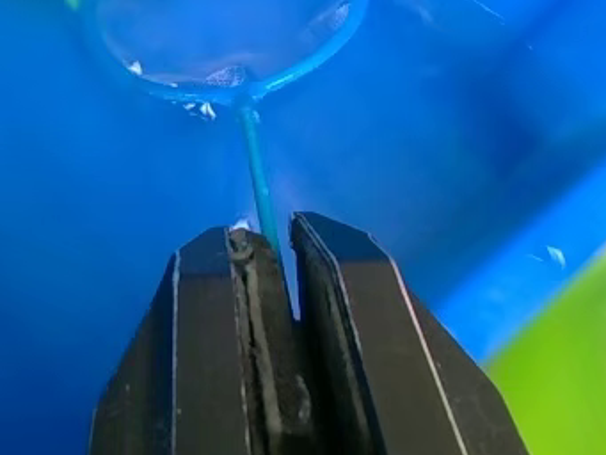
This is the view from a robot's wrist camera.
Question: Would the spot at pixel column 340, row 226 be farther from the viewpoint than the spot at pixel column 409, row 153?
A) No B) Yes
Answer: A

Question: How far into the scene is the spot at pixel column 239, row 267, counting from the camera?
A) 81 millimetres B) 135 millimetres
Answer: A

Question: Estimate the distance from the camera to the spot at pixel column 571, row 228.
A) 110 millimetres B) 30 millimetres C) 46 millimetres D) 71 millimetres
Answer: A

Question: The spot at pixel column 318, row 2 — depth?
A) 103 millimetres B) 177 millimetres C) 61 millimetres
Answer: B

